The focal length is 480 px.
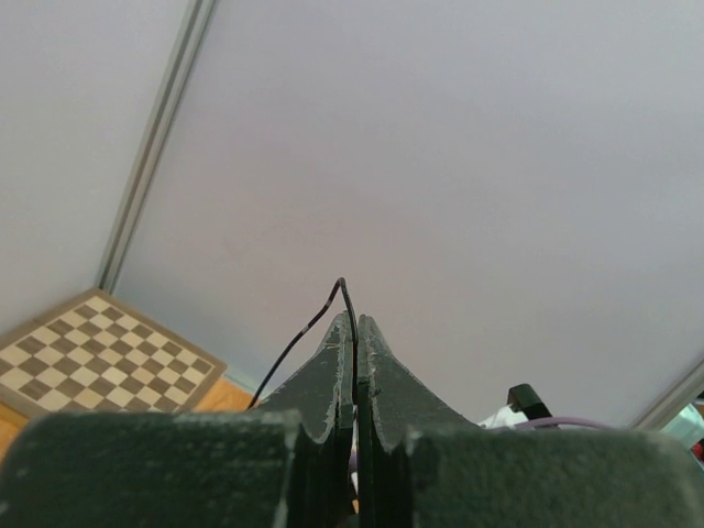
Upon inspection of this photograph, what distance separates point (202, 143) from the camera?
0.82 meters

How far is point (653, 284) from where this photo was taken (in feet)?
2.60

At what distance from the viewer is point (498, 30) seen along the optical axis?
69.2cm

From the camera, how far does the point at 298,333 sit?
0.91 metres

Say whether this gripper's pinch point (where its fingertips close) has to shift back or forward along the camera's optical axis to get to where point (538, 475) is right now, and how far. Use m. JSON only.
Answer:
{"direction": "back", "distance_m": 0.118}

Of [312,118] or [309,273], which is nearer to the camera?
[312,118]

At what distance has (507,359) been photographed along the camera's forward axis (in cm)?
88.2

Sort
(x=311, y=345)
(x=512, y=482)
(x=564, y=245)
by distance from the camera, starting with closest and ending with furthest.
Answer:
1. (x=512, y=482)
2. (x=564, y=245)
3. (x=311, y=345)

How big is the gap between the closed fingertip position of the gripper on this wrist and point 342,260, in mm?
713

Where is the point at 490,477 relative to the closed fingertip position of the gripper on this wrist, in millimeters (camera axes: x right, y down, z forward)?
(8, -5, -118)

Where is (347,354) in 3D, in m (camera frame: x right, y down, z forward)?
(-0.001, 0.020, 0.106)

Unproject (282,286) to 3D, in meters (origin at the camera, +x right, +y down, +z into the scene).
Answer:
(-0.131, 0.043, 0.899)

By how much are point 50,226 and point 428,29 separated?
2.055ft

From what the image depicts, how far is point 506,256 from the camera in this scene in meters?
0.81

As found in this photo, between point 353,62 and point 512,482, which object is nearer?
point 512,482

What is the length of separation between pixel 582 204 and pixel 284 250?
20.20 inches

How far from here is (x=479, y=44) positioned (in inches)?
27.63

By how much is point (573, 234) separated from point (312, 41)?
522 millimetres

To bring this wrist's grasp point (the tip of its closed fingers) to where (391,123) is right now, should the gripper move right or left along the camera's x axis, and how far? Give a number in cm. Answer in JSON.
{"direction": "right", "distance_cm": 6.2}

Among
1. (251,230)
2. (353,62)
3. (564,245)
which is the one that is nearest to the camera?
(353,62)

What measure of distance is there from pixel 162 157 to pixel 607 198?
753 mm

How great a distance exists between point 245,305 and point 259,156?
28.9 cm

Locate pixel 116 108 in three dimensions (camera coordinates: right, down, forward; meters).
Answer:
(-0.342, -0.225, 0.691)

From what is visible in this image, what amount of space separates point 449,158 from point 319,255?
0.928 feet

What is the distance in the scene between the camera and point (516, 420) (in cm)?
46.0

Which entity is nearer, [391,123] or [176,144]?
[391,123]

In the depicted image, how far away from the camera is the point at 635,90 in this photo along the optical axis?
692 mm
